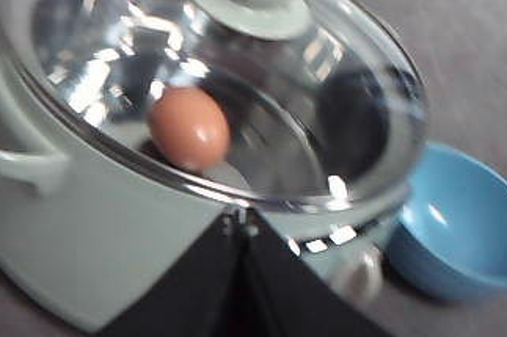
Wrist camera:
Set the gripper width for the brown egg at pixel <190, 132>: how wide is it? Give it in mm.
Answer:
approximately 50 millimetres
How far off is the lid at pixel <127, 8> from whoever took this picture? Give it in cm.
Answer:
approximately 44.0 centimetres
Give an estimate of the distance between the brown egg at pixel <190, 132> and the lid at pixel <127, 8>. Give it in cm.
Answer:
approximately 9.4 centimetres
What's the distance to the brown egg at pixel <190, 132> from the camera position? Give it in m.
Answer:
approximately 0.401 metres
